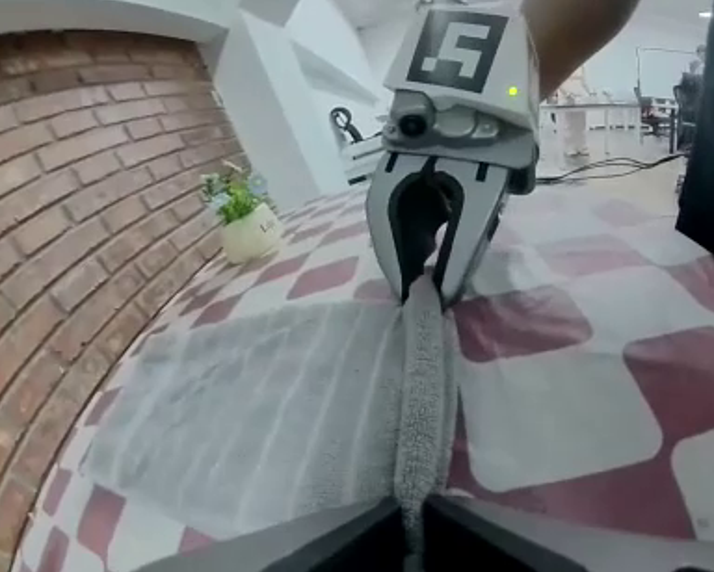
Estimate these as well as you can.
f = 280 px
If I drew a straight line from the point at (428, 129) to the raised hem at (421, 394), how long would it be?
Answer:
About 16.5 centimetres.
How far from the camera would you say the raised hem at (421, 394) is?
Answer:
About 11.9 centimetres.
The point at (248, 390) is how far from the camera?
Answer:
About 19.6 centimetres.
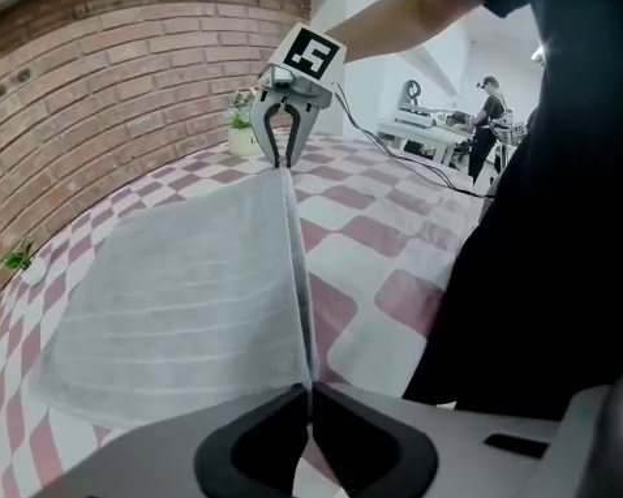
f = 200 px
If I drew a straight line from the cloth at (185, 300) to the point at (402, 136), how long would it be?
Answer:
About 152.4 centimetres.
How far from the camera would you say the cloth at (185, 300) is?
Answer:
About 16.7 centimetres.
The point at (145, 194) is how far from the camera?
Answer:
About 40.0 centimetres.
